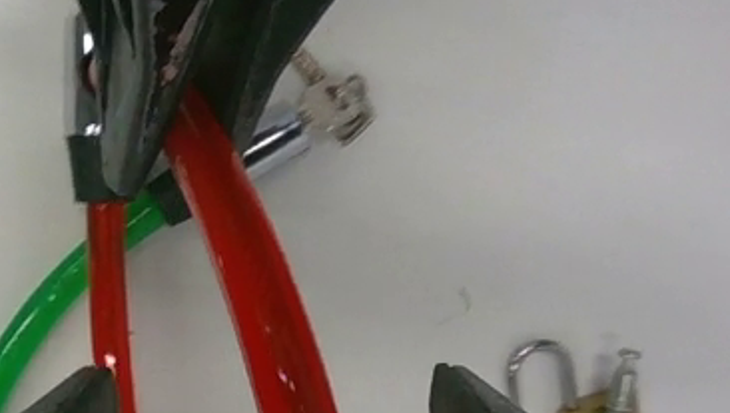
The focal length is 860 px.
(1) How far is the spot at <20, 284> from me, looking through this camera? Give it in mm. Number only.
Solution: 284
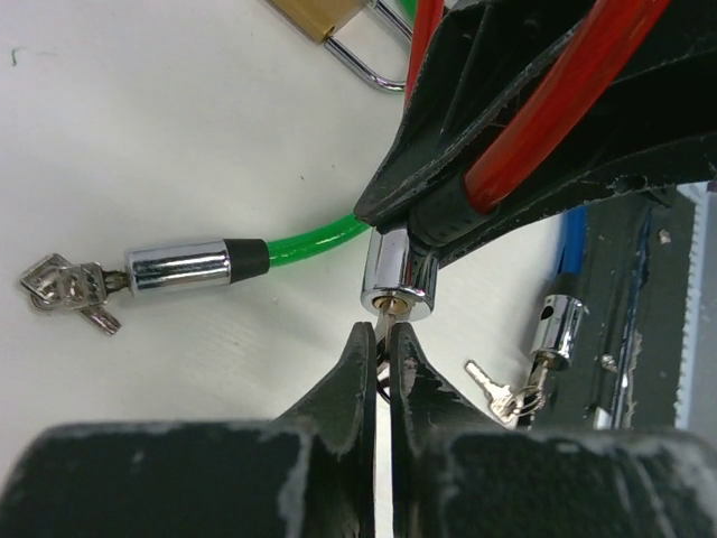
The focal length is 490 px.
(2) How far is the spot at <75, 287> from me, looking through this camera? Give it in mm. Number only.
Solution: 202
